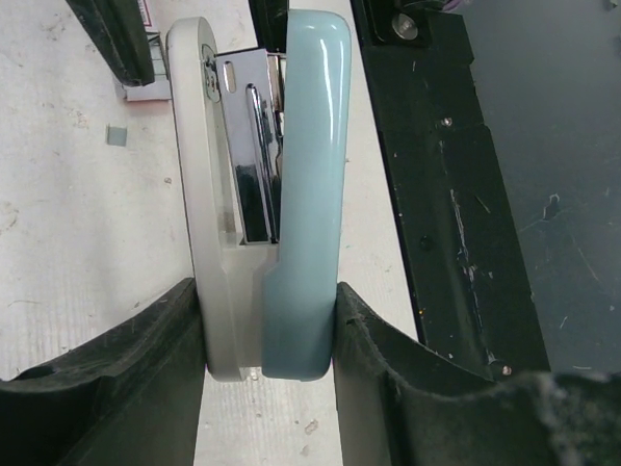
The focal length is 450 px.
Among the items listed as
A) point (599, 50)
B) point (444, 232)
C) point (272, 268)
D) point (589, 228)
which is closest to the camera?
point (272, 268)

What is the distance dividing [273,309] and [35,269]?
230mm

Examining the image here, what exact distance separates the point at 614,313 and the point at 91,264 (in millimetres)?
512

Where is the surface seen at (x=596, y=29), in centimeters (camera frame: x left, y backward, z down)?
(-37.8, -61.9, -26.9)

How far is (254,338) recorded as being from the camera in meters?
0.129

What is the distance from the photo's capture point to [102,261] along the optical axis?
0.300m

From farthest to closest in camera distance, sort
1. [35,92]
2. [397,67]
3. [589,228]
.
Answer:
[589,228]
[397,67]
[35,92]

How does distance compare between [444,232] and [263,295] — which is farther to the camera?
[444,232]

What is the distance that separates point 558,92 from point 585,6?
6.76 inches

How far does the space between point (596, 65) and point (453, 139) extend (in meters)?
0.290

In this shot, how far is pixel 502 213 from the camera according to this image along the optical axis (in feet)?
1.508

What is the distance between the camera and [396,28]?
18.05 inches

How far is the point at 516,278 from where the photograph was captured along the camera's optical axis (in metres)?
0.445

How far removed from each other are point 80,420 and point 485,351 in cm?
40.7

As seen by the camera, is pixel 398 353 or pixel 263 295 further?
pixel 263 295

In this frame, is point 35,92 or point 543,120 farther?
point 543,120

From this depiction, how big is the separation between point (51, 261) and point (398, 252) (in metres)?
0.273

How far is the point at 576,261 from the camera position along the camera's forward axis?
0.487 meters

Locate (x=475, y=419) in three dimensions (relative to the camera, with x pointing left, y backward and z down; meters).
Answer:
(-0.016, -0.044, 0.018)

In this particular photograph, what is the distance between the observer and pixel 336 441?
1.100 feet

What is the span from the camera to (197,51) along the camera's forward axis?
0.366ft

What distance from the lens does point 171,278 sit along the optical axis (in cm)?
31.6

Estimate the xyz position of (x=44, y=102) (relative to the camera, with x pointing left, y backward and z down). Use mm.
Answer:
(190, -310, -93)
